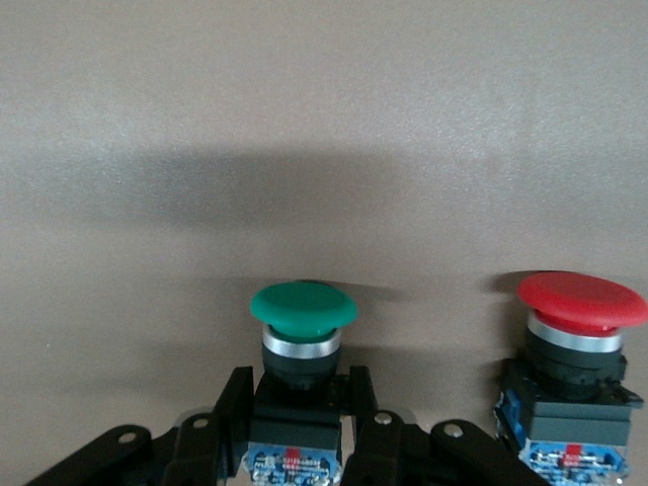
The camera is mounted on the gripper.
**Question:** How long would a straight line from the point at <125, 403> to the red-capped button seen at <581, 301> be? A rough figure will do.
**Answer:** About 8 inches apart.

**Question:** How long would a straight line from the point at <38, 404> to the point at <258, 272> be? A rough figure will do.
**Answer:** About 5 inches apart.

**Question:** How long would a straight line from the point at <143, 132> to the point at <262, 390> be? A rough figure will do.
**Answer:** About 4 inches apart.

